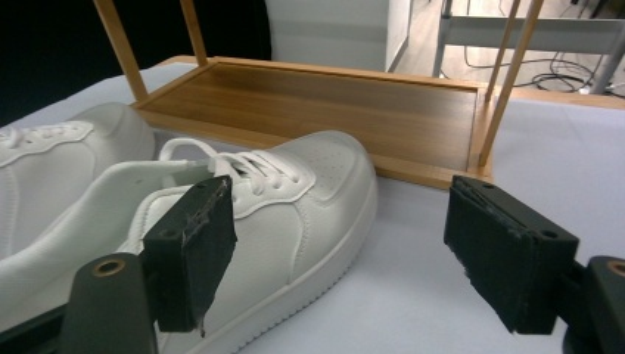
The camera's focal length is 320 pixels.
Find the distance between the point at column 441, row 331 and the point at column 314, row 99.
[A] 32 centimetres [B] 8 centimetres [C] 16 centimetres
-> [A] 32 centimetres
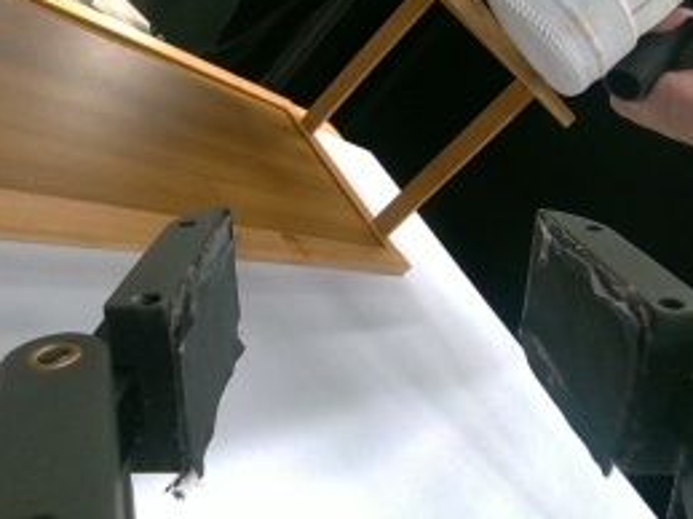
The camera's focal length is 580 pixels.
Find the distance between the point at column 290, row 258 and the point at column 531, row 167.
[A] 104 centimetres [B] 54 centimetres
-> [A] 104 centimetres
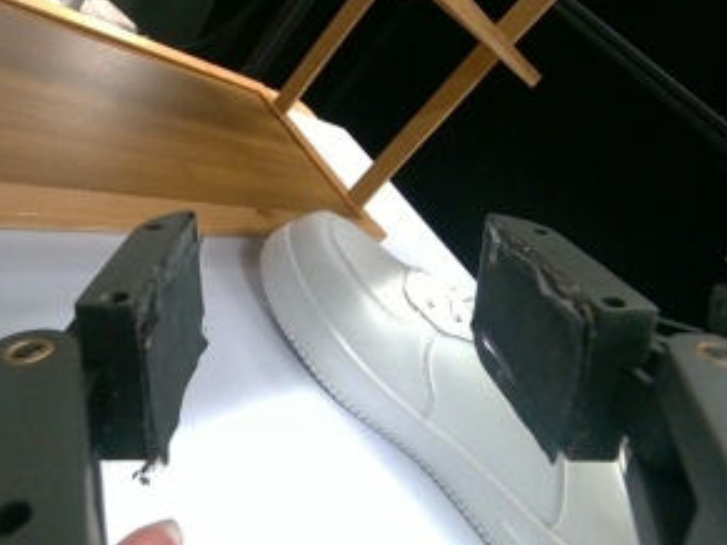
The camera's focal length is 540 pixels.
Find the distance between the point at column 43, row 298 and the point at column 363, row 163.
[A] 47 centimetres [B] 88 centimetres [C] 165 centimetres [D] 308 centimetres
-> [A] 47 centimetres
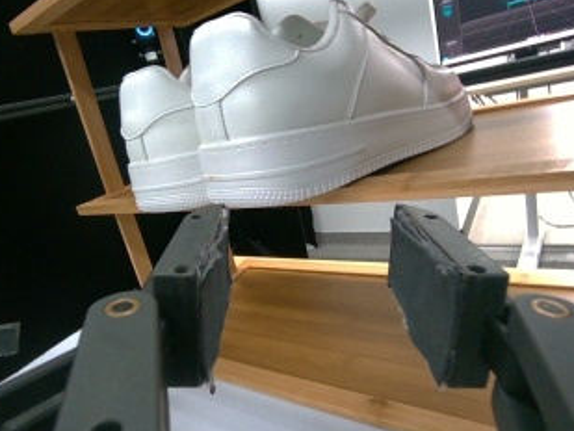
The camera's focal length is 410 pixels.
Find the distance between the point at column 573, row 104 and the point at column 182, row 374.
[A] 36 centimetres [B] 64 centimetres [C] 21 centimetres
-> [A] 36 centimetres
